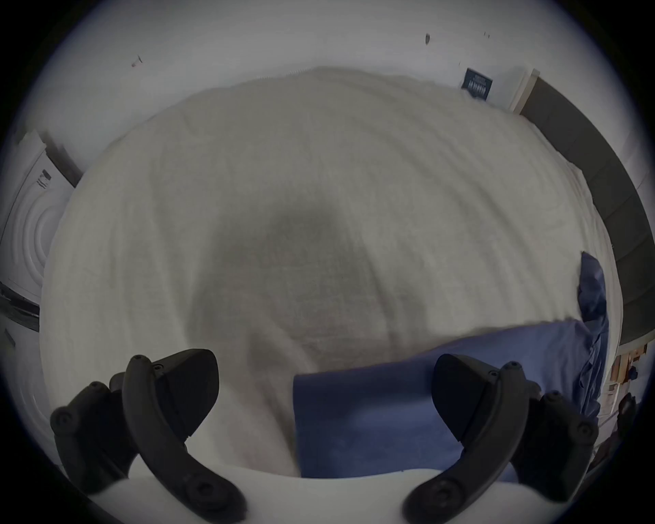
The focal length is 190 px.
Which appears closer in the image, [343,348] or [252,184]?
[343,348]

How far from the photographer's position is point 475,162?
200 millimetres

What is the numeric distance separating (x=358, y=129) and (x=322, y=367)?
269 mm

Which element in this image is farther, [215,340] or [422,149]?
[422,149]

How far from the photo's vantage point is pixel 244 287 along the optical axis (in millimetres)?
134

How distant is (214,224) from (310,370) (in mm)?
147

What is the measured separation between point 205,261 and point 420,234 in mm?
183

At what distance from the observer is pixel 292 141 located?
0.203 meters

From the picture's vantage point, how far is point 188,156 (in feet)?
0.677

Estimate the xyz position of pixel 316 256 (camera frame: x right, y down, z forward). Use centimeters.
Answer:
(-0.8, -0.5, 14.4)

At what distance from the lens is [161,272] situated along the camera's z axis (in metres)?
0.138

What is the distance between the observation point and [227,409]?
0.327ft

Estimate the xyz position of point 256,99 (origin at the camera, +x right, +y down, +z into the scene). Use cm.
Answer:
(-14.3, -32.9, 28.0)

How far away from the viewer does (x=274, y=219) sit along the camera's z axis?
15.7cm

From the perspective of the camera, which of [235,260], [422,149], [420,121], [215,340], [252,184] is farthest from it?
[420,121]

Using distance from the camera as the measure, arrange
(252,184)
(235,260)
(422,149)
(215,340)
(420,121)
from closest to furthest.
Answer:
1. (215,340)
2. (235,260)
3. (252,184)
4. (422,149)
5. (420,121)

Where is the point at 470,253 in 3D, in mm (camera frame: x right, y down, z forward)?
(129, -8, 145)

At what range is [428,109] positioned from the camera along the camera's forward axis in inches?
10.51

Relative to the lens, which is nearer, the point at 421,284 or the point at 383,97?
the point at 421,284

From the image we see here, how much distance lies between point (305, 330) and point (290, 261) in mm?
51

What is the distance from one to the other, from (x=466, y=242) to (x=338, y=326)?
139 millimetres

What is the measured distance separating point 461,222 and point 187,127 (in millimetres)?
479

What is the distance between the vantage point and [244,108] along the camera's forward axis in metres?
0.260
